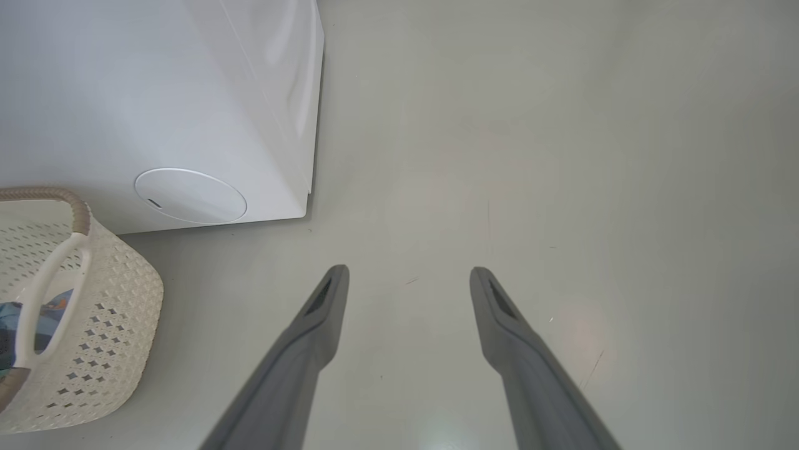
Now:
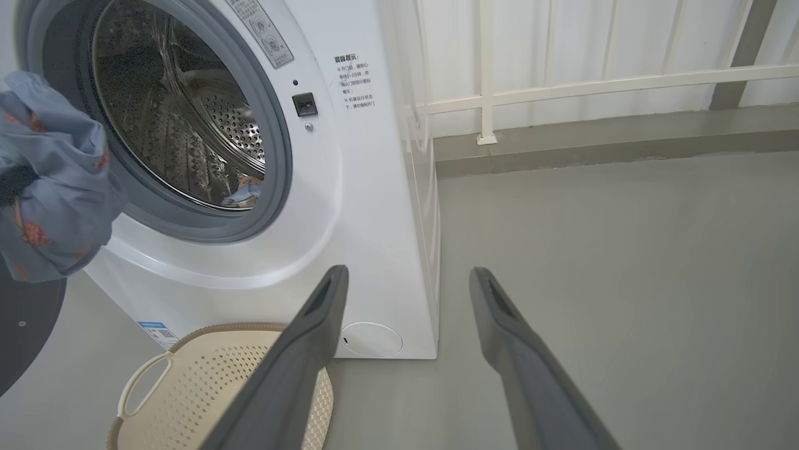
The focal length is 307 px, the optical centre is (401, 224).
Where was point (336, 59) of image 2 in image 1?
out of view
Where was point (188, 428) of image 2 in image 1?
out of view
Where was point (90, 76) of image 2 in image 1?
out of view
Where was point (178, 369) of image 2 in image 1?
out of view
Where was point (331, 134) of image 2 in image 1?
out of view
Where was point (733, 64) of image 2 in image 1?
out of view
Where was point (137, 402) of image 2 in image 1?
out of view
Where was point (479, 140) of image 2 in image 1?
out of view
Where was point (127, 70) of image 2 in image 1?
out of view
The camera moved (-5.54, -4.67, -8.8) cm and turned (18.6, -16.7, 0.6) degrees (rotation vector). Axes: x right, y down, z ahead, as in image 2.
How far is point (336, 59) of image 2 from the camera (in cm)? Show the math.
Match in image 1: out of view, so can't triangulate
Depth by eye: about 26.4 cm
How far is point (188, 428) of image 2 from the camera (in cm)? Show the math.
Match in image 1: out of view, so can't triangulate
Depth by eye: about 47.5 cm
